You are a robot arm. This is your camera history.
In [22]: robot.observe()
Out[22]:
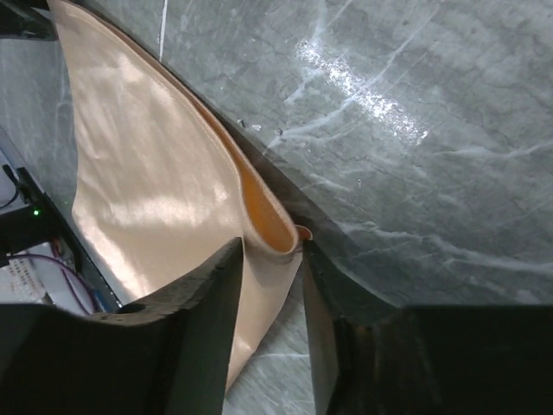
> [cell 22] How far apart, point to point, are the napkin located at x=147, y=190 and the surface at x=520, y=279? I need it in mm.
Roughly 230 mm in a straight line.
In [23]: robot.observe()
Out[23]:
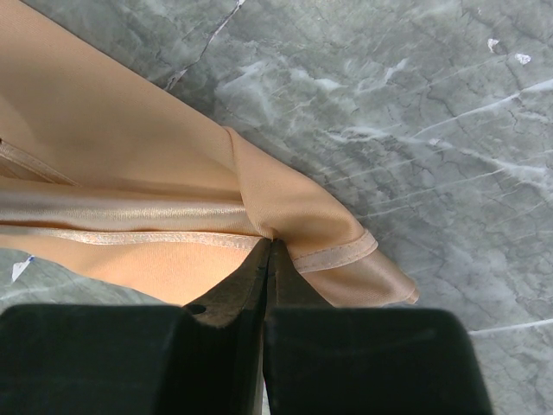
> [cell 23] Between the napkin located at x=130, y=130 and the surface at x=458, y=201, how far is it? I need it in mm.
136 mm
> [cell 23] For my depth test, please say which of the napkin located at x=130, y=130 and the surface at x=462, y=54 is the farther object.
My answer is the napkin located at x=130, y=130.
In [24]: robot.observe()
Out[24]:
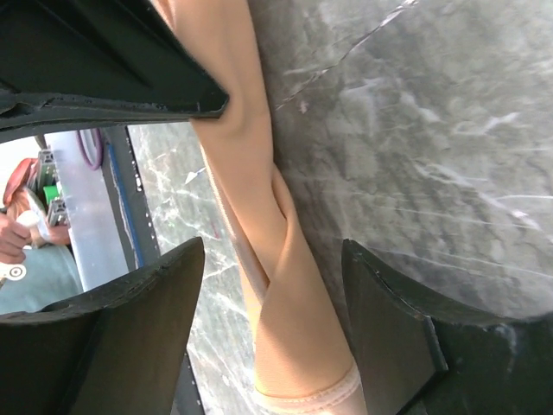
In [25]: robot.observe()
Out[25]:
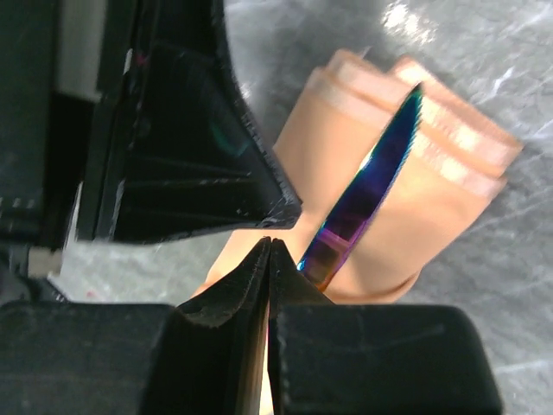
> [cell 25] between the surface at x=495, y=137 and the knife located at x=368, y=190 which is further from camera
The knife located at x=368, y=190, by depth.
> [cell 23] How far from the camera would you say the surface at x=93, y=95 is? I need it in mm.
It's 135 mm away.
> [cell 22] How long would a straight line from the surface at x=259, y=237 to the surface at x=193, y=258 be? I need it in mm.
Looks like 96 mm.
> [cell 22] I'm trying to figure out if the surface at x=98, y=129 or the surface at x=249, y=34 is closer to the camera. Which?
It looks like the surface at x=249, y=34 is nearer.
